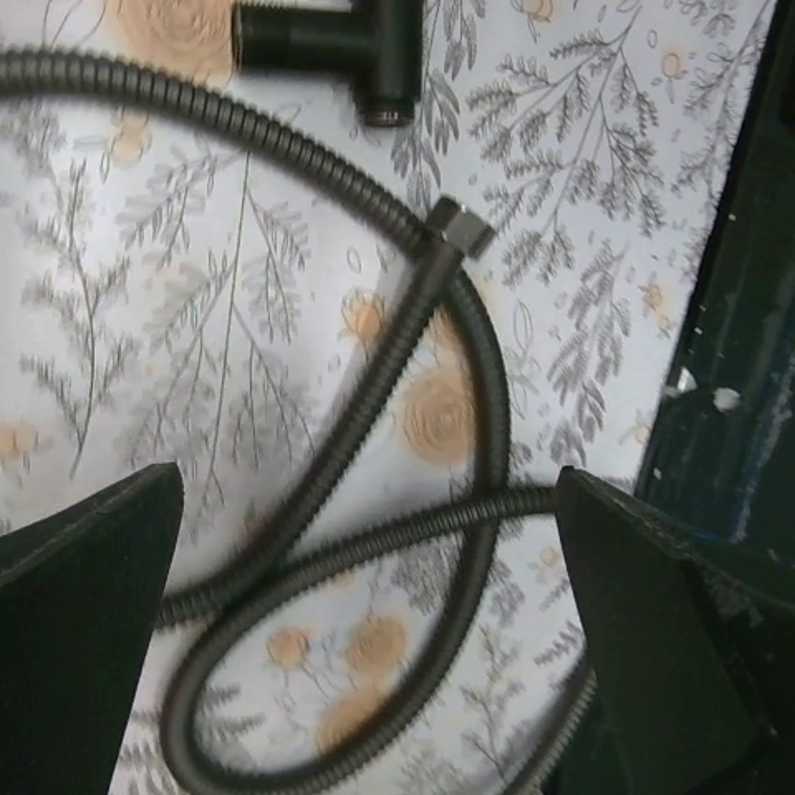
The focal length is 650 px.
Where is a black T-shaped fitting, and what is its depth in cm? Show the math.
Position in the image: (330, 33)
Edges: (234, 63), (421, 63)
Size in pixels = 421 - 234 = 187 px
Real size ≈ 6.1 cm
Depth = focal length · real size / size in pixels = 650 · 6.1 / 187 = 21.2 cm
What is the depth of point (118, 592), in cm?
11.4
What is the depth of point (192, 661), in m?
0.25
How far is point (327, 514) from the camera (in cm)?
26.1
